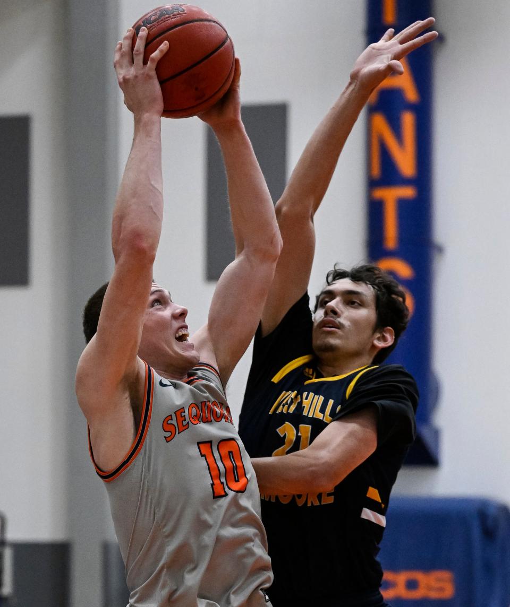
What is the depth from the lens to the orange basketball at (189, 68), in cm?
503.9
